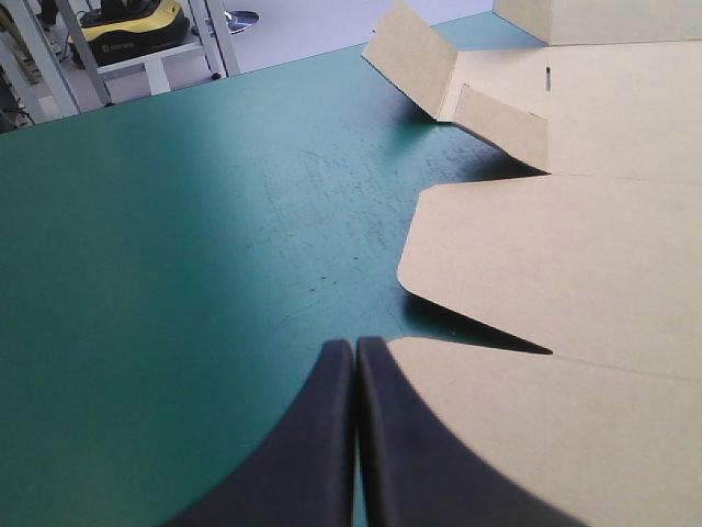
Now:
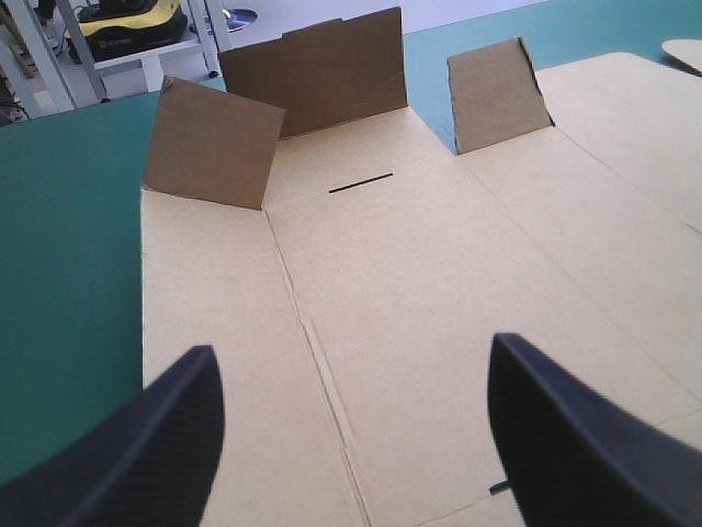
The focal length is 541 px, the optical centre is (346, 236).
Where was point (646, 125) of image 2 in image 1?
[654, 114]
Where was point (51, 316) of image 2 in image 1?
[65, 320]
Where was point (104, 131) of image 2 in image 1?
[111, 134]
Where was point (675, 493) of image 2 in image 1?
on the gripper
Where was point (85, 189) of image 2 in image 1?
[94, 193]
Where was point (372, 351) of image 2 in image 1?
hidden
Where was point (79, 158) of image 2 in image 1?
[87, 162]
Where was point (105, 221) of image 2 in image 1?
[116, 224]
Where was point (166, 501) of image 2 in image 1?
on the gripper
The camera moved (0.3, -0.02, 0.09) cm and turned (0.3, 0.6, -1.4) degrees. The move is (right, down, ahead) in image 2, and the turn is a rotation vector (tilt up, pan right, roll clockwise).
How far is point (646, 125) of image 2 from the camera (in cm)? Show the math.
Match in image 1: (654, 114)
Lens distortion: small
Corrected for the turn = (654, 114) rotated by (-0.3, -0.6, 1.4) degrees = (649, 125)
Shift in x = 649 − 646 = 3 px, too small to triangulate
Depth by eye ≈ 50.0 cm
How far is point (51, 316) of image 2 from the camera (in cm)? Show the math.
Match in image 1: (65, 320)
Lens distortion: small
Corrected for the turn = (65, 320) rotated by (-0.3, -0.6, 1.4) degrees = (56, 316)
Shift in x = 56 − 51 = 5 px, too small to triangulate
Depth by eye ≈ 38.7 cm
